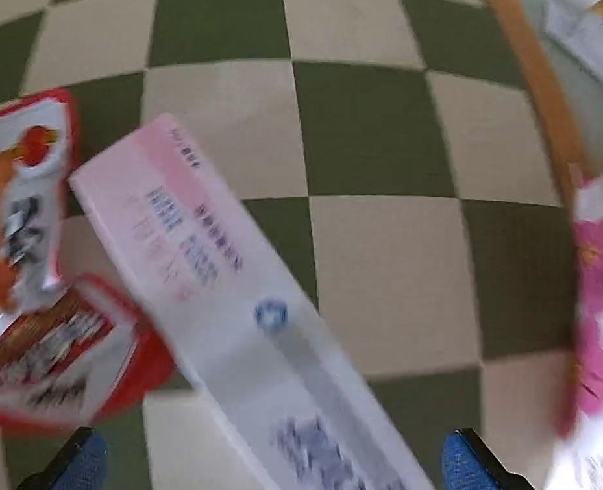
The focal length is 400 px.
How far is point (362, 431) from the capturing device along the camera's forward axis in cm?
12.2

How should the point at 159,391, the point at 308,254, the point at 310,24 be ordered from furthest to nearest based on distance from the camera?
the point at 310,24 → the point at 308,254 → the point at 159,391

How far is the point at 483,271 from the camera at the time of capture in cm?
17.9

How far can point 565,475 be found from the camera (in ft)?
0.475

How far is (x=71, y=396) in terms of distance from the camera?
0.139m

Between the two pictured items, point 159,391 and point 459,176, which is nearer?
point 159,391

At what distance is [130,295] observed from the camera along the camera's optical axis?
0.508ft

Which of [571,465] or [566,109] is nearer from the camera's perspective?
[571,465]

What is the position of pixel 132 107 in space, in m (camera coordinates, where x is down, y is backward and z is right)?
(-0.071, -0.178, -0.081)

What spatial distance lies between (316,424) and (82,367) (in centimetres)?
9.9

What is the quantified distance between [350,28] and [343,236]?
12.8cm

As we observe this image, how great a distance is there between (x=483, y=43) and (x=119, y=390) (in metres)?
0.287

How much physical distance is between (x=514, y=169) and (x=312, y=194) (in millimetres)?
116

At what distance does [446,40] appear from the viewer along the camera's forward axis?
0.217 meters

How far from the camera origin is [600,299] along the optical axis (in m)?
0.159

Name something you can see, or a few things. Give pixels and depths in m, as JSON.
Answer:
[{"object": "carton", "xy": [267, 352], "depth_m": 0.124}]

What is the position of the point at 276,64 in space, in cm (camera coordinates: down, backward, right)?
(-9.5, -19.4, -1.2)

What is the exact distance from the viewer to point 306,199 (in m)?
0.176
